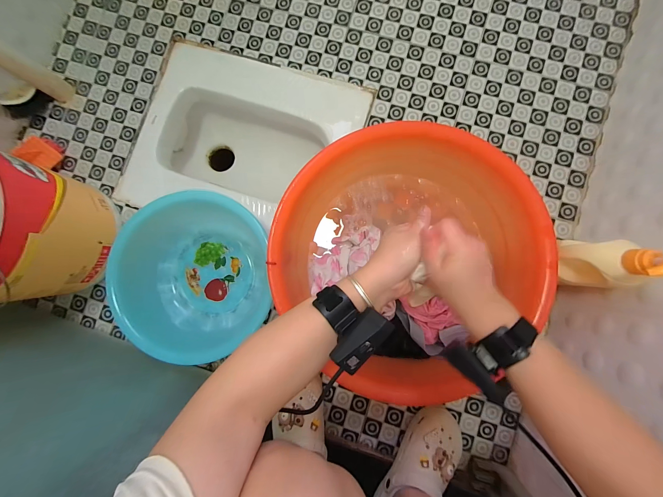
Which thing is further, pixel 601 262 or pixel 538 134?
pixel 538 134

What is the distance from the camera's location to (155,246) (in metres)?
0.61

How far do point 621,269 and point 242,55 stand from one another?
0.85 meters

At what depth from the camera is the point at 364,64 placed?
0.66m

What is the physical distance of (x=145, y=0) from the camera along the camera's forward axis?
2.317 feet

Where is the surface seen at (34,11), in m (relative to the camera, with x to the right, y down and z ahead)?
(-0.680, -0.542, 0.642)

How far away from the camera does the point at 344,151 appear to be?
0.54 m

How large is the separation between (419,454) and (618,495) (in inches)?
13.88

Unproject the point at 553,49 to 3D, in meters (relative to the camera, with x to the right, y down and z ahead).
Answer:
(0.505, -0.454, 0.639)

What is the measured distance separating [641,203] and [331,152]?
0.54 meters

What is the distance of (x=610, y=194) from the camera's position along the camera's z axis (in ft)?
1.77

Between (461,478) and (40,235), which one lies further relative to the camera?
(461,478)

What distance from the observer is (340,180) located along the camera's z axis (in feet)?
1.94

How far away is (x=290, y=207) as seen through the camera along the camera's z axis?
51.5 centimetres

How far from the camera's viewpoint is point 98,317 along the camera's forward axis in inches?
26.34

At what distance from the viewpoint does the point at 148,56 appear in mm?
696

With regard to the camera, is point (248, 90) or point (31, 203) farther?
point (248, 90)

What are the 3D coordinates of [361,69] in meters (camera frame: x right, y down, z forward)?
(0.071, -0.421, 0.659)

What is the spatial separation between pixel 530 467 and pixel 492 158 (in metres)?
0.57

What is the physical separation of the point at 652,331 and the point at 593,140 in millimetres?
432

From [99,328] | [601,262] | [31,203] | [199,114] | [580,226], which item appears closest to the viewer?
[601,262]

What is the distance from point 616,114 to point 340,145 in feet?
1.95

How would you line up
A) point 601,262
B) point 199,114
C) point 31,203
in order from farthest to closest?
point 199,114, point 31,203, point 601,262
